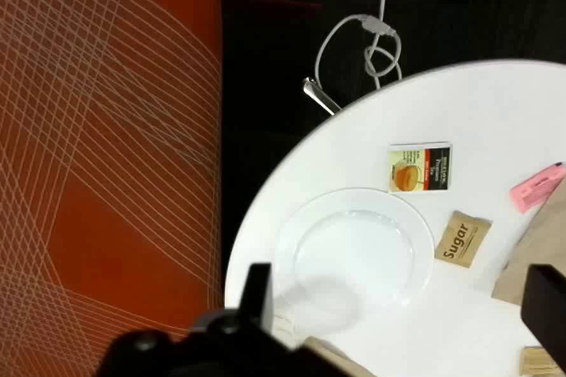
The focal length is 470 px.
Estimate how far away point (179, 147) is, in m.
0.765
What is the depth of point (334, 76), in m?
1.182
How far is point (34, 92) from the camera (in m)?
0.703
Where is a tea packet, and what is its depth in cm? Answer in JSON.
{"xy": [420, 167], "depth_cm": 49.6}
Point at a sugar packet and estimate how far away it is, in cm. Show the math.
Location: (462, 239)
Edge pixels: (452, 263), (472, 217)
Span in the image = √((472 − 452)² + (263 − 217)²) = 50 px
True span ≈ 6.0 cm
Distance = focal length × true span ÷ span in the image = 470 × 6.0 ÷ 50 = 56.4 cm
